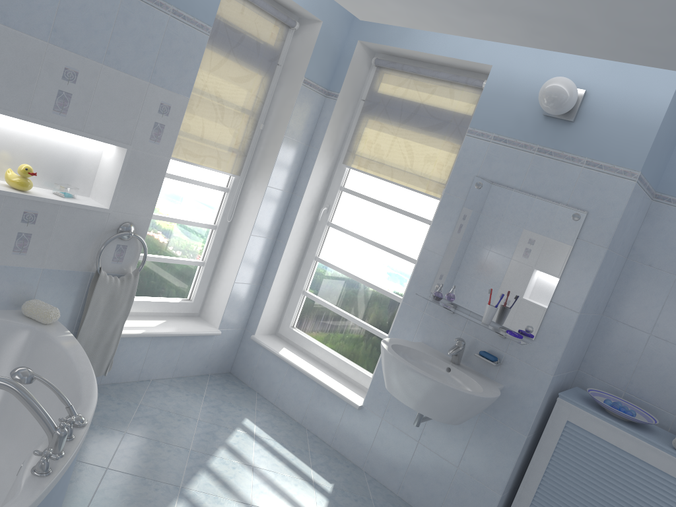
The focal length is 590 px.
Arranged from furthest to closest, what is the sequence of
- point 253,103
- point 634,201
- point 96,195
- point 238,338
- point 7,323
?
1. point 238,338
2. point 253,103
3. point 96,195
4. point 634,201
5. point 7,323

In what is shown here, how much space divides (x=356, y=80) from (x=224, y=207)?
121 cm

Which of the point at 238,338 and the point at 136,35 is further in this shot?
the point at 238,338

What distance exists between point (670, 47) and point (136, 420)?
9.63 feet

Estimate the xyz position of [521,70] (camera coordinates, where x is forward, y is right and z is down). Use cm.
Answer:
(309, 97, -97)

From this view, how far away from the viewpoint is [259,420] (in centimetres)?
356

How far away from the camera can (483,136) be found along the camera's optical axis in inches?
125

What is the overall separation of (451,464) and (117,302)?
1968mm

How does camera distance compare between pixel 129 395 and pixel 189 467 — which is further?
pixel 129 395

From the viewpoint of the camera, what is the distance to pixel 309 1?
3456mm

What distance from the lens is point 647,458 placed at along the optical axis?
2.67 metres

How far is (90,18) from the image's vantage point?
2552 millimetres

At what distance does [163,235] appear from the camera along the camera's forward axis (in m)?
3.51

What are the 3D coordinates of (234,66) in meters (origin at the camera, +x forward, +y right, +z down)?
(3.42, -0.60, -1.09)

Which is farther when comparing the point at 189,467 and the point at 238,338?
the point at 238,338

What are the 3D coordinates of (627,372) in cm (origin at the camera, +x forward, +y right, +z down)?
(312, 154, 63)

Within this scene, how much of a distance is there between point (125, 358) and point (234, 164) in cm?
134

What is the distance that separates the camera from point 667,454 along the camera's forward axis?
103 inches

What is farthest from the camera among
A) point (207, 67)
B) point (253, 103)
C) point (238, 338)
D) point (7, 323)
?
point (238, 338)

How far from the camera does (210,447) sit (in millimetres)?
3073

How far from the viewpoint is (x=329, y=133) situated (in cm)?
385

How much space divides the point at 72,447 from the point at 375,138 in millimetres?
2592

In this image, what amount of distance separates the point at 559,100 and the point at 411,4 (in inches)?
32.6
